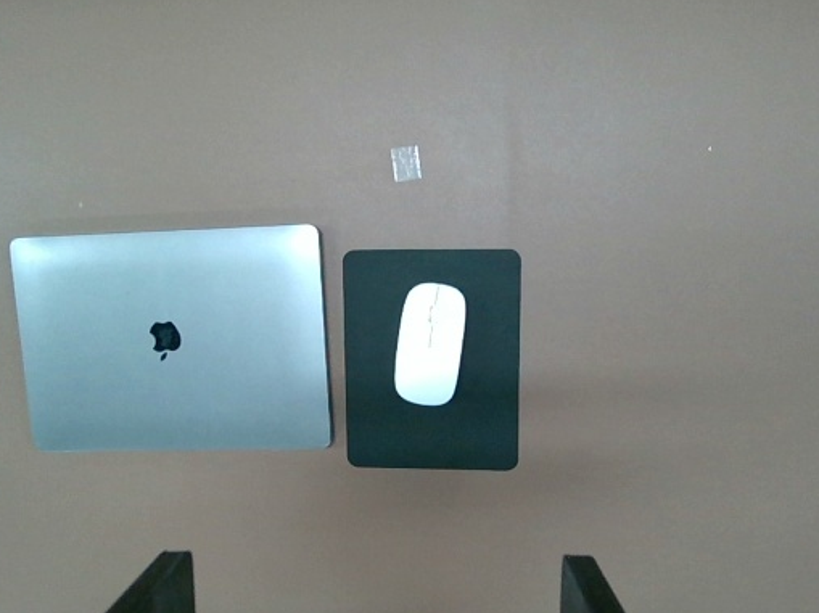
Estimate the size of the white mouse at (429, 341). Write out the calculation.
Physical span ≈ 11.3 cm
Edges: (422, 405), (437, 283)
Span in the image = √((437 − 422)² + (405 − 283)²) = 123 px
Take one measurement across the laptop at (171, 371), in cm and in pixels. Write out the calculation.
Physical span ≈ 21.0 cm
Edges: (166, 232), (175, 449)
Span in the image = √((175 − 166)² + (449 − 232)²) = 217 px
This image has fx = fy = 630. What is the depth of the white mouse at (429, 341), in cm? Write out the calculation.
Depth = focal length × physical span ÷ span in the image = 630 × 11.3 ÷ 123 = 57.9 cm
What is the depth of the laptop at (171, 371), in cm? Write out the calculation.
Depth = focal length × physical span ÷ span in the image = 630 × 21.0 ÷ 217 = 61.0 cm
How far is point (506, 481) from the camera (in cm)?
59.3
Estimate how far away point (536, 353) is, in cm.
57.3
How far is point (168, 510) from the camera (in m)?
0.63
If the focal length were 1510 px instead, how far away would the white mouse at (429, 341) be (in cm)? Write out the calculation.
Depth = focal length × physical span ÷ span in the image = 1510 × 11.3 ÷ 123 = 138.7 cm
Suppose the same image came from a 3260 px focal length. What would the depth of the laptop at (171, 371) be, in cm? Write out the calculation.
Depth = focal length × physical span ÷ span in the image = 3260 × 21.0 ÷ 217 = 315.5 cm
